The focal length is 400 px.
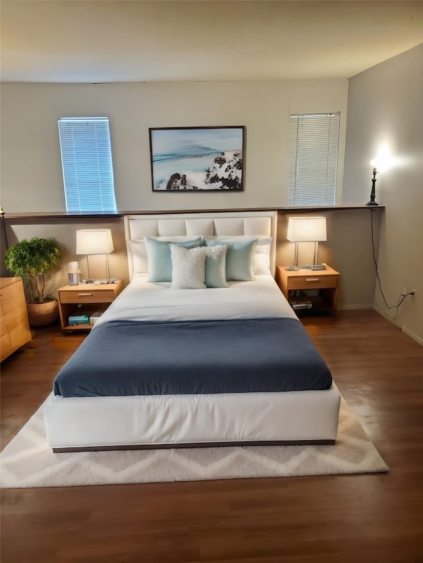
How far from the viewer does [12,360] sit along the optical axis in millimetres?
3438

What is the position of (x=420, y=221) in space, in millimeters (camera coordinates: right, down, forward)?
(1866, -537, 3533)

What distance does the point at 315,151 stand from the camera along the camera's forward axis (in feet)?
17.9

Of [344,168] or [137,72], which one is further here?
[344,168]

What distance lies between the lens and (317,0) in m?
2.57

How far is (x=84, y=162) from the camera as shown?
5.45 meters

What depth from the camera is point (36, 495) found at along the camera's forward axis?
201cm

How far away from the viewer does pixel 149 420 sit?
223 cm

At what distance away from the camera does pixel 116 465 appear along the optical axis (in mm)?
2178

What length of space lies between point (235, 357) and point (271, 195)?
3723 mm

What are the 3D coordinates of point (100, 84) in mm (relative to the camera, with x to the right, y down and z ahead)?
(-1449, -2571, 5152)

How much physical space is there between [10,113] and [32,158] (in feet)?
1.97

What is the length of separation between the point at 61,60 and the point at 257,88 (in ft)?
8.12

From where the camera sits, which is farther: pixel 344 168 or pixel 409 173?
pixel 344 168

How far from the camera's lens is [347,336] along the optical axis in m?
3.77

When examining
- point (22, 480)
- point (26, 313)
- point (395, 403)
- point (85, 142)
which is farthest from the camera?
point (85, 142)

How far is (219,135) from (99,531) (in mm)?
4756

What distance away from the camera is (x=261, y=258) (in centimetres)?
391

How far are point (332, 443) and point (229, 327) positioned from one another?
97 centimetres

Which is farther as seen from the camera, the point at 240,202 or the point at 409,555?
the point at 240,202

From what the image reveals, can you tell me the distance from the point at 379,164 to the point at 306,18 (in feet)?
6.10

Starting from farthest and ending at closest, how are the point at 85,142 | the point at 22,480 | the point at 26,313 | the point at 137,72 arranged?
the point at 85,142, the point at 137,72, the point at 26,313, the point at 22,480

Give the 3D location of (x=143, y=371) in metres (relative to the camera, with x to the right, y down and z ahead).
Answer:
(-0.38, 0.50, 2.21)
